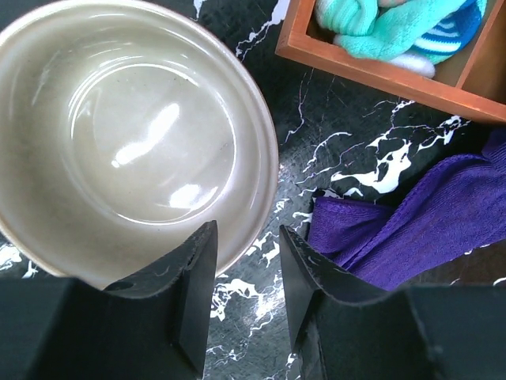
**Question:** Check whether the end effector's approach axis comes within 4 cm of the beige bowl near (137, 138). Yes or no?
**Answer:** no

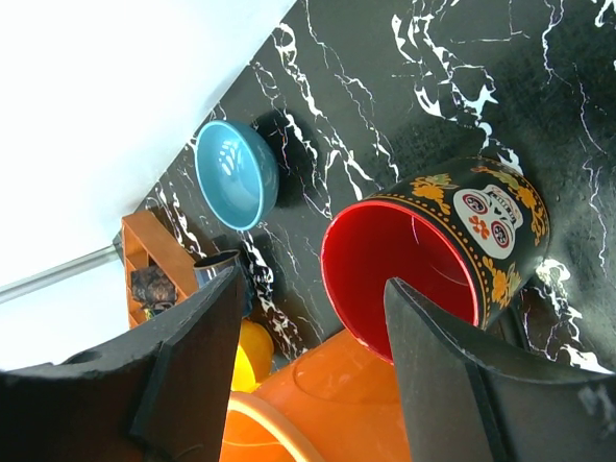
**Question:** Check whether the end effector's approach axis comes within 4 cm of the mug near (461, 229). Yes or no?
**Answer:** no

